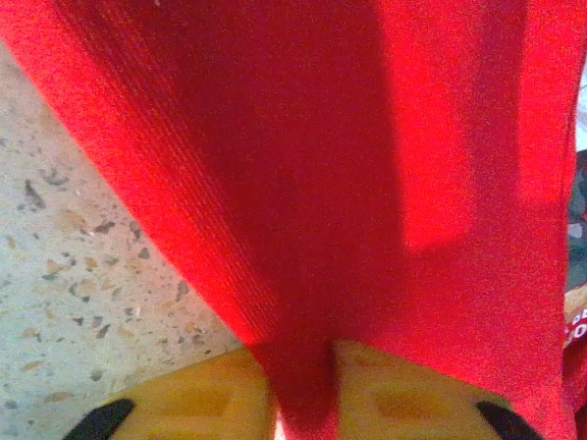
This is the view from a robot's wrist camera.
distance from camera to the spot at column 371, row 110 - 2.9 inches
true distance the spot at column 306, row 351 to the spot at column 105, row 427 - 1.5 inches
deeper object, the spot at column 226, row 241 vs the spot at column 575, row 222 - the spot at column 575, row 222
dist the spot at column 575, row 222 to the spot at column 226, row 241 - 5.4 inches
